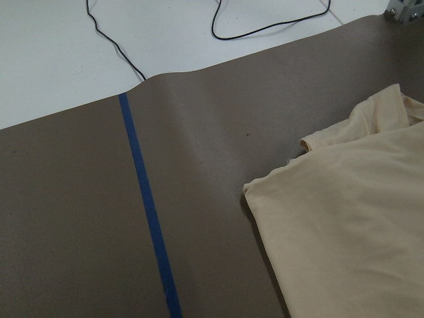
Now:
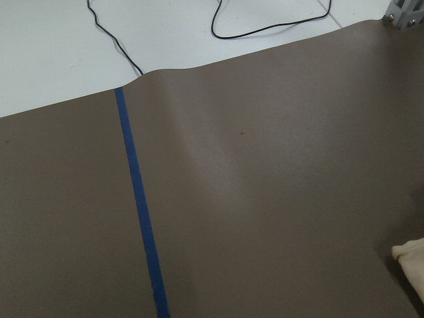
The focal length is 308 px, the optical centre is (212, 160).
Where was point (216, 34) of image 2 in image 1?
[216, 35]
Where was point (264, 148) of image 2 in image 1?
[271, 149]
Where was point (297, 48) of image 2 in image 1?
[299, 47]
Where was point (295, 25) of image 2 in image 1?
[295, 23]
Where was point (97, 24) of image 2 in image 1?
[97, 30]
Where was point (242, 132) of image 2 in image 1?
[247, 134]
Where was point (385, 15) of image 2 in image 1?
[386, 10]
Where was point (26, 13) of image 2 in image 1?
[27, 22]
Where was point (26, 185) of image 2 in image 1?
[34, 194]
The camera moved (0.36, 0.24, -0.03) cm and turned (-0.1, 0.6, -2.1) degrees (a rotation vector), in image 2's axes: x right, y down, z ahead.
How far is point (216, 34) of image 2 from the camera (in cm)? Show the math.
Same point in image 1: (216, 35)
Lens distortion: small
Corrected for the turn = (216, 35) rotated by (0.1, -0.6, 2.1) degrees = (217, 35)
Shift in x = 217 − 216 = 1 px, too small to triangulate
Estimated depth ≈ 58.8 cm
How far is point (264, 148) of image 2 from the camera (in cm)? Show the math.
Same point in image 1: (271, 149)
Lens distortion: small
Corrected for the turn = (271, 149) rotated by (0.1, -0.6, 2.1) degrees = (268, 151)
Shift in x = 268 − 264 = 4 px, too small to triangulate
Estimated depth ≈ 32.2 cm
